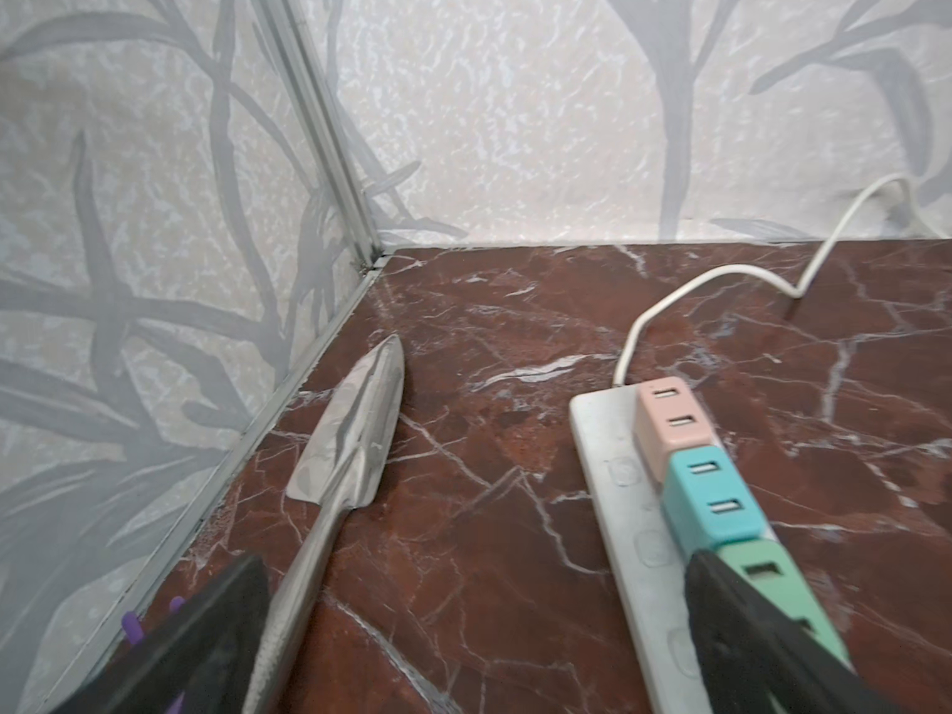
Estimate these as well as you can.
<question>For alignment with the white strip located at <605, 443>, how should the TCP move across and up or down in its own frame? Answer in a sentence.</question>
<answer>To line the gripper up with the white strip located at <605, 443> in its own frame, it should move 8.0 cm to the right and 8.6 cm down.</answer>
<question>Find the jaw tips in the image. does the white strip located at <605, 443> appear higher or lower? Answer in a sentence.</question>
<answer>The white strip located at <605, 443> is higher in the image.</answer>
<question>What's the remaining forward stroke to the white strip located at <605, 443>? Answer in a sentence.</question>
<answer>Measured along the approach axis, the fingertips are short of the white strip located at <605, 443> by 14.2 cm.</answer>
